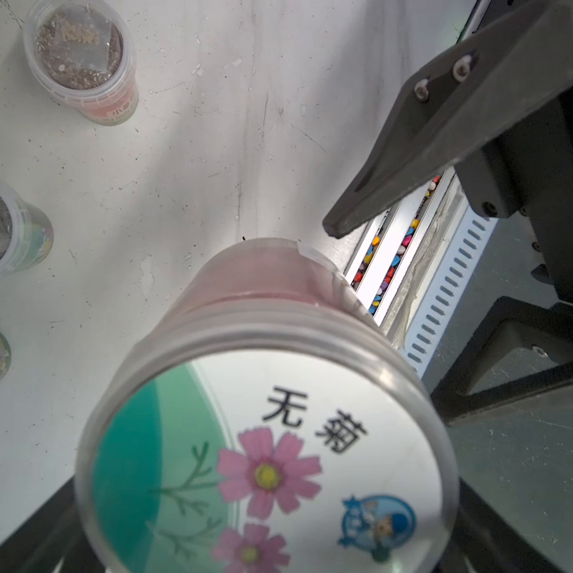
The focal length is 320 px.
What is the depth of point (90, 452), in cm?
6.1
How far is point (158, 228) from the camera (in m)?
0.297
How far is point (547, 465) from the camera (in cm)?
38.8
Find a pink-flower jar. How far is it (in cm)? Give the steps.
Location: (266, 454)
Edges: (97, 405), (432, 405)
Size in the image = 432 - 97 = 335 px
True size ≈ 6.4 cm
Depth = focal length × true size / size in the image = 320 × 6.4 / 335 = 6.1 cm
